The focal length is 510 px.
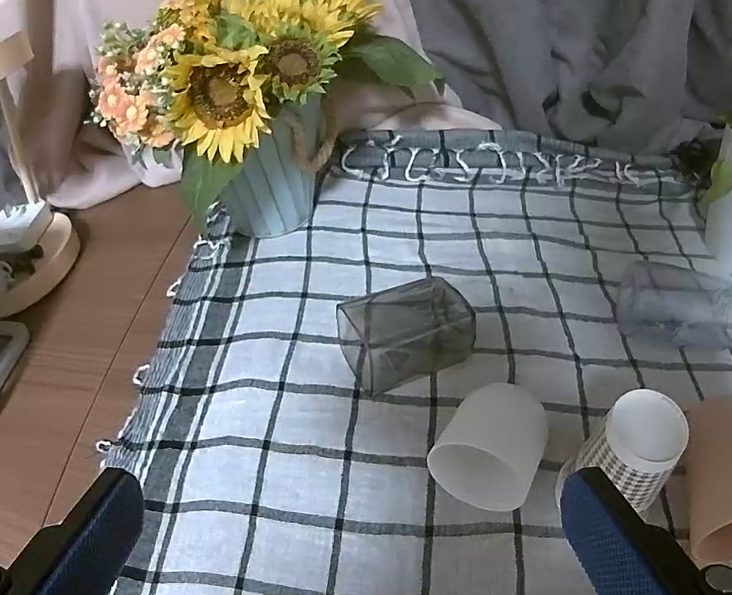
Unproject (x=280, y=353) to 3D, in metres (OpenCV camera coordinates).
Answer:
(-0.071, 0.046, 0.420)

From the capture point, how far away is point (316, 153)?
50.1 centimetres

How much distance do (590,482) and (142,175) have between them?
27.84 inches

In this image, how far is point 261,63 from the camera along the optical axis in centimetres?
34.2

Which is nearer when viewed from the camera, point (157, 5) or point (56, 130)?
point (157, 5)

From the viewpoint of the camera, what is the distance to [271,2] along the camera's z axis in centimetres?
38.2

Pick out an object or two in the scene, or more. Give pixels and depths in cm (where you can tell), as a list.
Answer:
- white cup (491,446): 27.9 cm
- smoky square glass (406,333)
- sunflower vase (267,179): 48.5 cm
- clear tumbler (684,305)

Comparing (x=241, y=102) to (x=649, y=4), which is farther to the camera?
(x=649, y=4)

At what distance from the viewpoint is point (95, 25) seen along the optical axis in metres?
0.47

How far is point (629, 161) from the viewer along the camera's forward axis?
1.890 ft

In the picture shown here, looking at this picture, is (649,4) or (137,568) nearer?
(137,568)

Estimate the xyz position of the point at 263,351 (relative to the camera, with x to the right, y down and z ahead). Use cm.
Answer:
(-8.6, 4.5, 42.3)

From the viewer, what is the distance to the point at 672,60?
44.4 cm

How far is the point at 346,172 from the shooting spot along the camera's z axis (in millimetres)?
619

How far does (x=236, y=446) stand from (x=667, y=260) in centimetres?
47.1

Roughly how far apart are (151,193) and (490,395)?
1.793ft

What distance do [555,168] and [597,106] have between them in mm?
99

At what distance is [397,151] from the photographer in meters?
0.61
